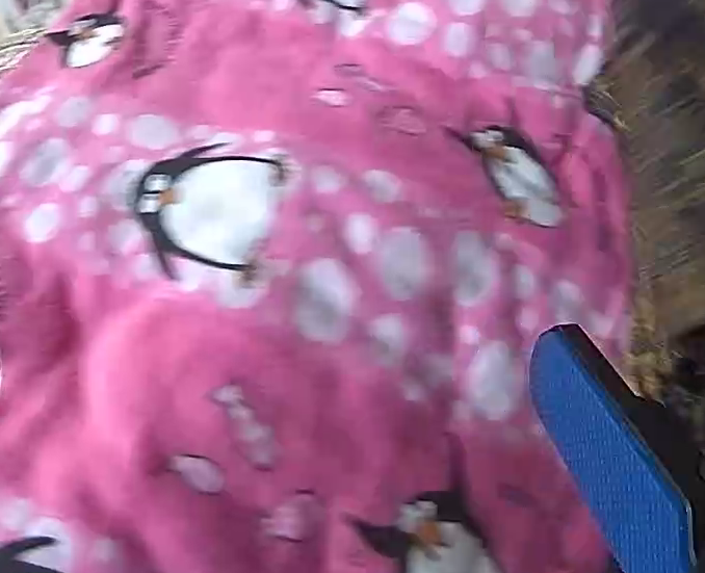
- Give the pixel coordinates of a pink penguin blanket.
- (232, 122)
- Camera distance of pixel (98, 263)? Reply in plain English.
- Pixel (98, 263) has a depth from the camera of 18.5 cm.
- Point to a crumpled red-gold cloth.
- This photo doesn't show any crumpled red-gold cloth.
